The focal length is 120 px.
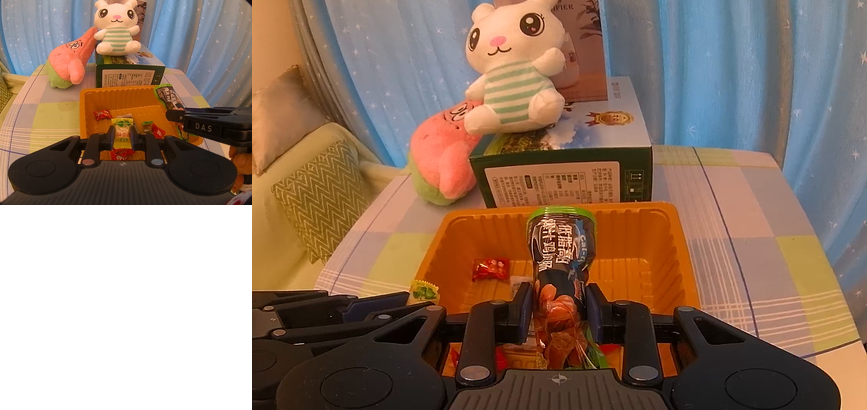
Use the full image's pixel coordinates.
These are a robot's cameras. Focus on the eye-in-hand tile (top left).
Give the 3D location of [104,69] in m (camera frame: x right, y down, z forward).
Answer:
(-0.047, -0.079, 0.296)

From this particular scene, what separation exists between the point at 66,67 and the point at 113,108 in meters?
0.191

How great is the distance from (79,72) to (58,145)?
0.282 metres

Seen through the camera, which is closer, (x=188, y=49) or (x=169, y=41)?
(x=188, y=49)

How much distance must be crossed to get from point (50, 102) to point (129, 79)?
0.865 feet

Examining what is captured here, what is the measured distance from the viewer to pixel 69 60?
32.7 centimetres

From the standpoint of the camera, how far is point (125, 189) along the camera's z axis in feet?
0.135

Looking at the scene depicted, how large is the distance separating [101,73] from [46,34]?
0.601 meters

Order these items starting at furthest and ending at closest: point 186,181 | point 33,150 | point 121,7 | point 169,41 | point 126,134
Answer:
point 169,41
point 121,7
point 33,150
point 126,134
point 186,181

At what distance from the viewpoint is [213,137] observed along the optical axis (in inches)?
3.23

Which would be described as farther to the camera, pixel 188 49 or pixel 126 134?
pixel 188 49

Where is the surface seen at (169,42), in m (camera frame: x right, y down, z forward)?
(0.276, -0.340, 0.594)

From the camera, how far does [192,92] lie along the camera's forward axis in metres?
0.481

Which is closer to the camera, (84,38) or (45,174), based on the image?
(45,174)

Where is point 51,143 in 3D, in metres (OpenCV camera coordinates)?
(-0.181, 0.111, 0.242)

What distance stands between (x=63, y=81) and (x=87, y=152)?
13.12 inches

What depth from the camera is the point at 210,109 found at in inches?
5.97

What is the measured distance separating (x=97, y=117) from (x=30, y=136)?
207 mm

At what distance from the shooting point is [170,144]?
0.263 ft

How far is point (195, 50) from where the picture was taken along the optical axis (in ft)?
1.873

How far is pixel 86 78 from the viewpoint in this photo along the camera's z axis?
43.8cm

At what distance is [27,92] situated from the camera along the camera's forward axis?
0.341m

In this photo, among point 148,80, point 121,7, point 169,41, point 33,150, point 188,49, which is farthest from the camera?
point 169,41
